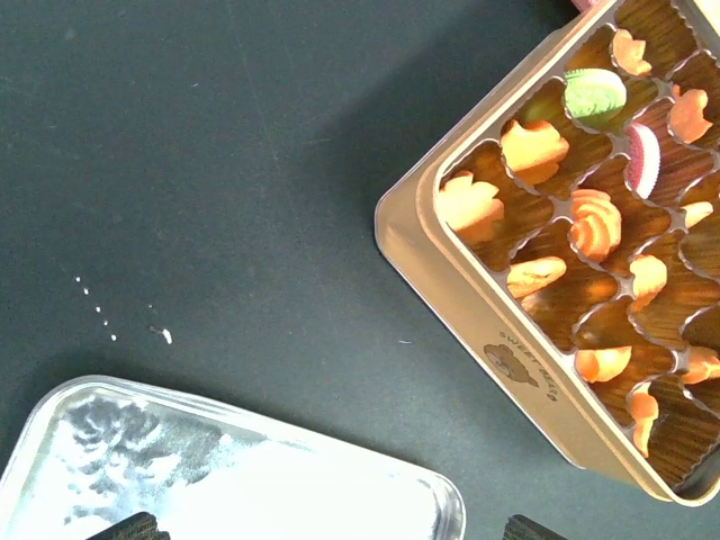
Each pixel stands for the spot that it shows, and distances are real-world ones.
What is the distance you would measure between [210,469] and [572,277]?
170 millimetres

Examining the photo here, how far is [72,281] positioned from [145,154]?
0.193ft

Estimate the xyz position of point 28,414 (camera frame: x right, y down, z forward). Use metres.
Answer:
(-0.124, 0.054, 0.174)

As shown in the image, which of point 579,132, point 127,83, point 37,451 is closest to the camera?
point 37,451

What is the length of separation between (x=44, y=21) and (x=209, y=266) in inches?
4.65

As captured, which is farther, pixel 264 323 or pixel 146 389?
pixel 264 323

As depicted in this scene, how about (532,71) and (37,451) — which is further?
(532,71)

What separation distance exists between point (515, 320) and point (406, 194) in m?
0.06

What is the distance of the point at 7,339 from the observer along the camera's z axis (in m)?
0.17

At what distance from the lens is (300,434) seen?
0.21m

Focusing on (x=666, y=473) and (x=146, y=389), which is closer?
(x=146, y=389)

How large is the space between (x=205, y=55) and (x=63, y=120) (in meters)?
0.07

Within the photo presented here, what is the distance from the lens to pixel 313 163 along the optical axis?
0.22m

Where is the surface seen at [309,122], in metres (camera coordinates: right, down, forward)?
(-0.023, -0.068, 0.224)

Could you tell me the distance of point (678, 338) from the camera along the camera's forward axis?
0.731 feet

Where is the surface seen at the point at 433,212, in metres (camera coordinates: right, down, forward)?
(0.026, -0.021, 0.180)

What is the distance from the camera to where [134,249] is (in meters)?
0.19

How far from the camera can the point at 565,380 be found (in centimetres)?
19.3

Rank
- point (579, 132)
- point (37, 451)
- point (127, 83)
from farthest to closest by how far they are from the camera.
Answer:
point (579, 132)
point (127, 83)
point (37, 451)

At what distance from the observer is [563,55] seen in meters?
0.20

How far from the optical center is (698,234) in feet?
0.81

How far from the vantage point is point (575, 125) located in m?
0.22

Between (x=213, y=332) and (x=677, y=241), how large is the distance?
0.21 m
